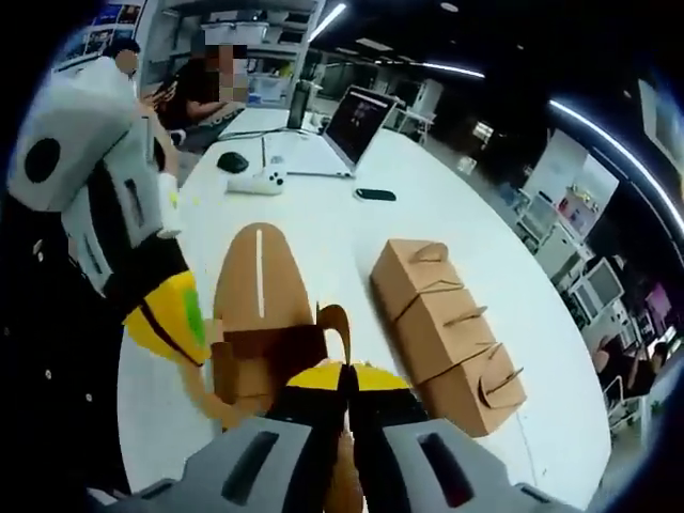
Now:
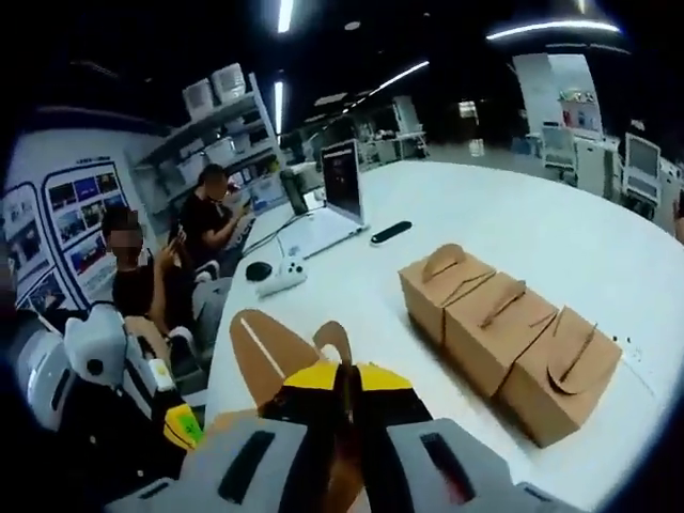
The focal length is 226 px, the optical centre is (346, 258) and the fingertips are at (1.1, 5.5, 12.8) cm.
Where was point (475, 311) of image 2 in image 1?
[443, 309]
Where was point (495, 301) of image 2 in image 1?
[462, 312]
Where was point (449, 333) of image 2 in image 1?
[408, 315]
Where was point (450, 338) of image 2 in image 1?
[406, 319]
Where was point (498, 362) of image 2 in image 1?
[448, 358]
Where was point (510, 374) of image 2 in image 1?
[449, 371]
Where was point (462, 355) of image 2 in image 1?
[411, 337]
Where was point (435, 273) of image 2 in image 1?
[421, 259]
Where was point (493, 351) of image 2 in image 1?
[447, 347]
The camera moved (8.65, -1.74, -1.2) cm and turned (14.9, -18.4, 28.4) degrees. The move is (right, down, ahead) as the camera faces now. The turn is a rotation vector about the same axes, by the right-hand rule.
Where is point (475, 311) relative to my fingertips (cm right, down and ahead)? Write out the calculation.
Match in image 1: (443, 309)
Lens distortion: large, but it has little effect on this depth
Corrected for the turn = (443, 309) rotated by (-14.9, 18.4, -28.4) degrees = (593, 301)
Shift in x = 593 - 475 = 118 px
Pixels from centre = 593 - 346 = 247 px
Depth = (focal length * move right - pixels from centre * move ahead) / shift = (226 * 8.65 - 247 * (-1.2)) / 118 = (1954.9 - (-296.4)) / 118 = 2251.3 / 118 = 19.1 cm
Right of the camera ≈ 12.5 cm
Down from the camera ≈ 5.2 cm
From the fingertips = (right, down, depth) - fingertips = (12.5, 5.2, 19.1) - (1.1, 5.5, 12.8) = (11.4, -0.3, 6.3) cm
Between the fingers? no
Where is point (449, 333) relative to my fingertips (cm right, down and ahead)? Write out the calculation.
Match in image 1: (408, 315)
Lens distortion: large, but it has little effect on this depth
Corrected for the turn = (408, 315) rotated by (-14.9, 18.4, -28.4) degrees = (550, 329)
Shift in x = 550 - 449 = 101 px
Pixels from centre = 550 - 346 = 204 px
Depth = (focal length * move right - pixels from centre * move ahead) / shift = (226 * 8.65 - 204 * (-1.2)) / 101 = (1954.9 - (-244.8)) / 101 = 2199.7 / 101 = 21.8 cm
Right of the camera ≈ 11.1 cm
Down from the camera ≈ 8.3 cm
From the fingertips = (right, down, depth) - fingertips = (11.1, 8.3, 21.8) - (1.1, 5.5, 12.8) = (10.0, 2.8, 9.0) cm
Between the fingers? no
